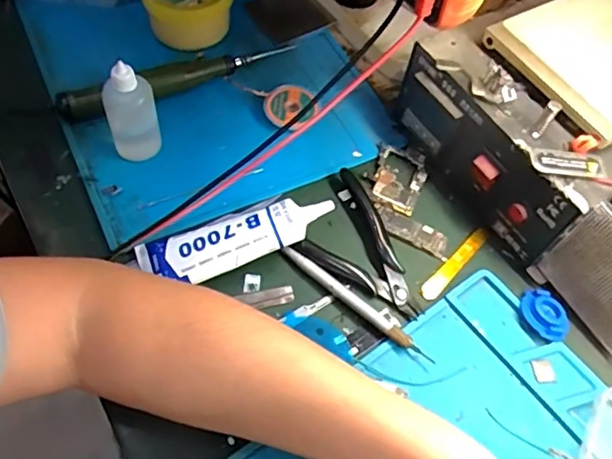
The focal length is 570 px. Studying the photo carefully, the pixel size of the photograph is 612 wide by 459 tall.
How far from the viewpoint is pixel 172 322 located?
0.289m

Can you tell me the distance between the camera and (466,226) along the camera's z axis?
0.428m

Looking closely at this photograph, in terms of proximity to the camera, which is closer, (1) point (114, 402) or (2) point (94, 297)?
(2) point (94, 297)

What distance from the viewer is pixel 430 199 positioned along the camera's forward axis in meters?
0.438

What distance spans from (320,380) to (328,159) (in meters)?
0.204

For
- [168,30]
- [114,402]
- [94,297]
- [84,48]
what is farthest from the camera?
[84,48]

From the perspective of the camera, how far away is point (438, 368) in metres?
0.367

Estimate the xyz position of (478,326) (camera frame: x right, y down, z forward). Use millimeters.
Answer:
(115, 65, 382)

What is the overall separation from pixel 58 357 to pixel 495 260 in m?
0.300

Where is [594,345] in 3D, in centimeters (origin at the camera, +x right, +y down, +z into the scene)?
(19.5, 7.9, 39.1)

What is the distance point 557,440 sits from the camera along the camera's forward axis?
1.152ft

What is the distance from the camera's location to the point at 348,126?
1.496ft

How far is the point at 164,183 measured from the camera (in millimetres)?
421

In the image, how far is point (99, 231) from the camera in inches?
15.87

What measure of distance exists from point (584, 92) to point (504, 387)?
0.194m

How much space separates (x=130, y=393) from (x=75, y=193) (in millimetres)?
183

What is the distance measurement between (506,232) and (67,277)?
29.5 cm

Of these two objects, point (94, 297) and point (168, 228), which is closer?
point (94, 297)

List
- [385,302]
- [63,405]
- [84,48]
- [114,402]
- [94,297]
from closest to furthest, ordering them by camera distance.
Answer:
[94,297]
[114,402]
[385,302]
[84,48]
[63,405]

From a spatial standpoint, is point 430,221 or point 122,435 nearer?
point 122,435

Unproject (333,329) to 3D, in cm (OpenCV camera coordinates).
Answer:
(1.8, 6.7, 38.0)

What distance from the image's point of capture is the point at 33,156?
426mm

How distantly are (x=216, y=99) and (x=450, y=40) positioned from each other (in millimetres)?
184
